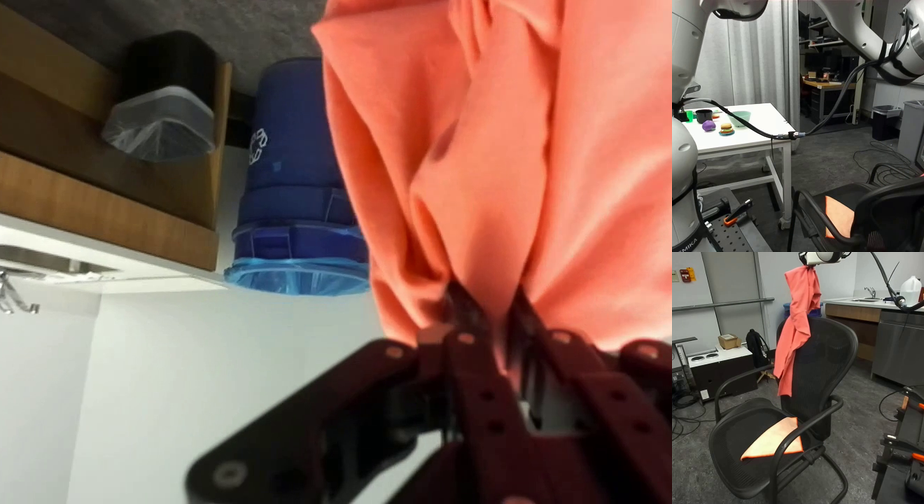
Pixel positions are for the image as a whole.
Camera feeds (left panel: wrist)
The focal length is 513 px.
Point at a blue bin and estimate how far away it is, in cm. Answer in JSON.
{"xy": [298, 174], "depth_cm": 195.0}
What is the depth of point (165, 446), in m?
2.037
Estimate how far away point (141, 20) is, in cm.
193.0
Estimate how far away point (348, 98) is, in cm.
18.2
